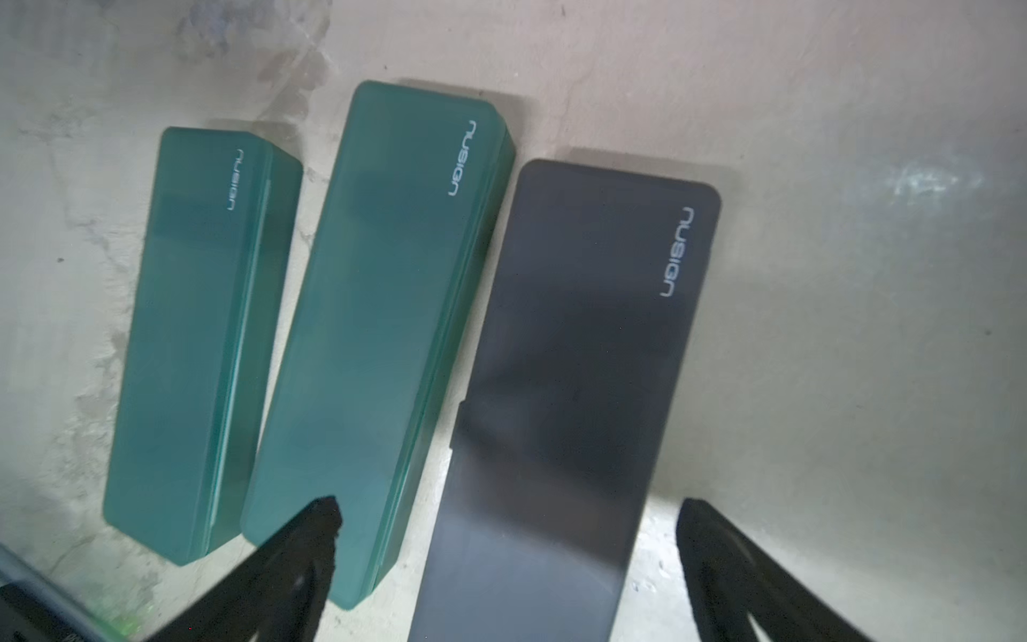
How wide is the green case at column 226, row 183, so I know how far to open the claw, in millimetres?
Around 72 millimetres.
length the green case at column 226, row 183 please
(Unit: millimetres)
Around 197 millimetres.
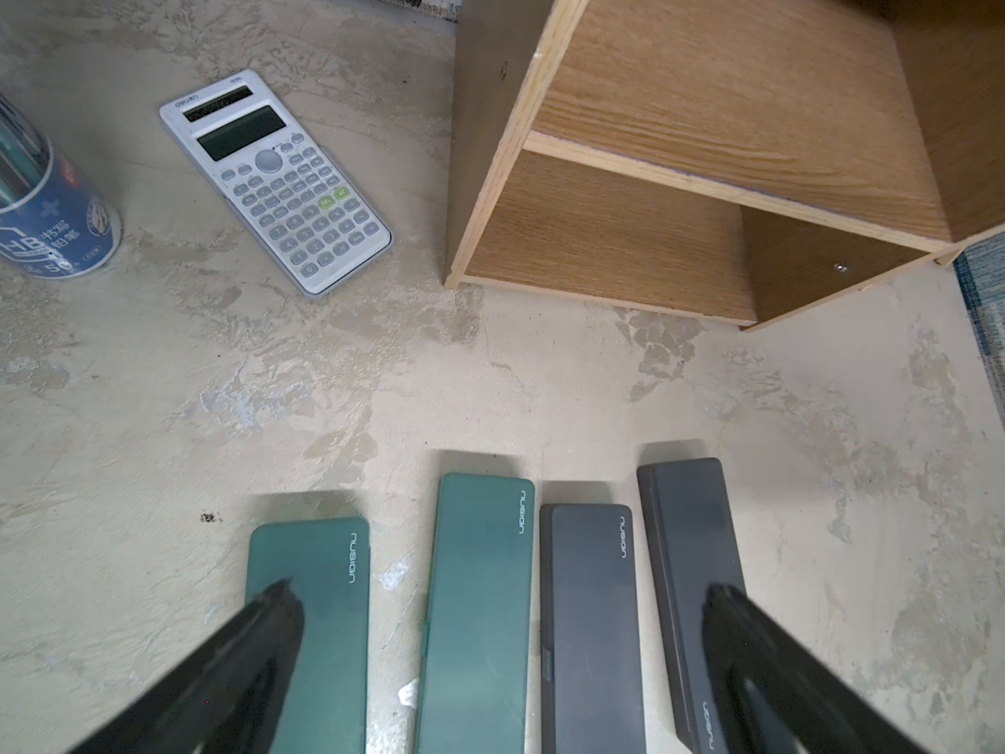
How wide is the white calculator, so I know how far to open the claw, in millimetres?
Around 79 millimetres.
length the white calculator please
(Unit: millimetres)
Around 171 millimetres.
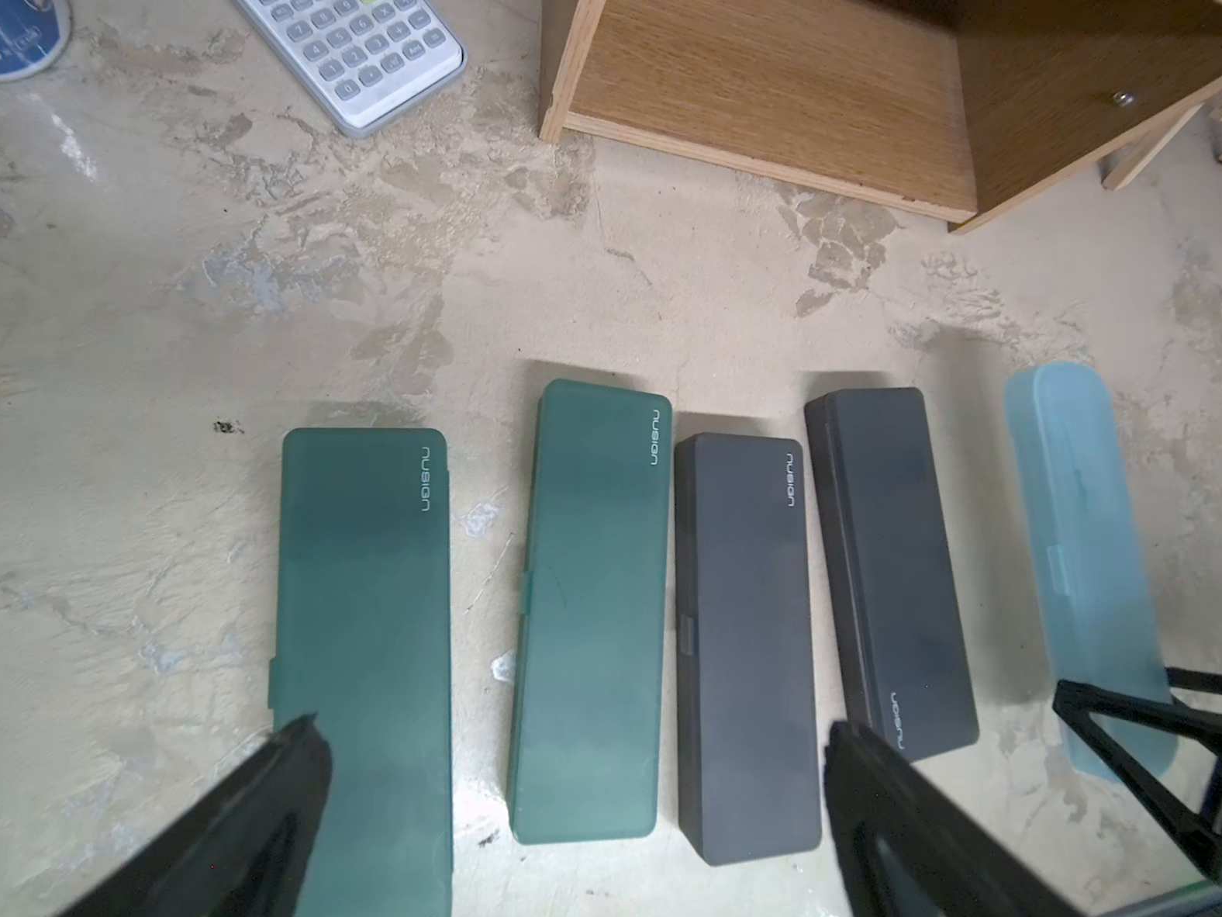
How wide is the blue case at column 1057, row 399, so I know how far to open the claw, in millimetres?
Around 63 millimetres.
